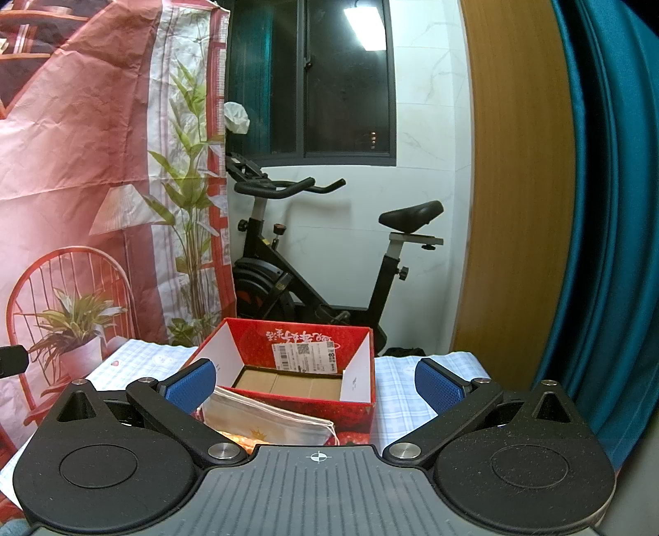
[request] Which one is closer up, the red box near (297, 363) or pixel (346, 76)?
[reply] red box near (297, 363)
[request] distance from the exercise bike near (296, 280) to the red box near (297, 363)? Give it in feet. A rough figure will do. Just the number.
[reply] 2
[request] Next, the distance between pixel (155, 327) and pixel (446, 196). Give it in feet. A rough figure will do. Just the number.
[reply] 4
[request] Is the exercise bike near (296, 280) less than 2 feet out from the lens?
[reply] No.
